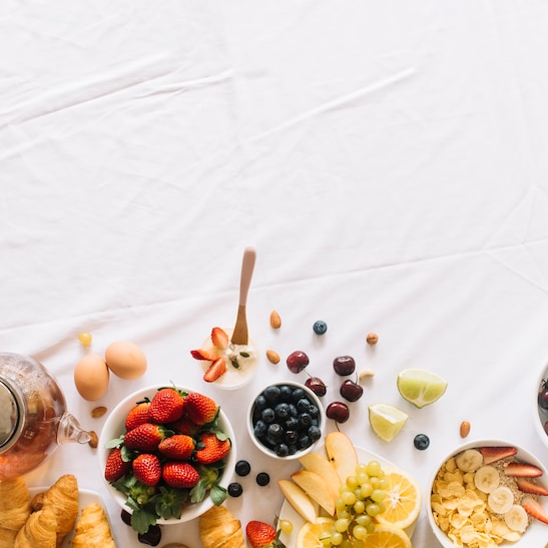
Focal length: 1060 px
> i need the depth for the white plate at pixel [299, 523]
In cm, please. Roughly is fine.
Maybe 125 cm.
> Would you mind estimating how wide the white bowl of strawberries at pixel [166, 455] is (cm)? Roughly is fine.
15 cm wide.
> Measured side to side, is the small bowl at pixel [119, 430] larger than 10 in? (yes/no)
no
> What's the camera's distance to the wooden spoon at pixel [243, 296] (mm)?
I'd say 1214 mm.
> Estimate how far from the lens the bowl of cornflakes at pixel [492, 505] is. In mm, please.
It's 1246 mm away.
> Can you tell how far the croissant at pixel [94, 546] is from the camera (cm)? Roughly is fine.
The depth is 121 cm.
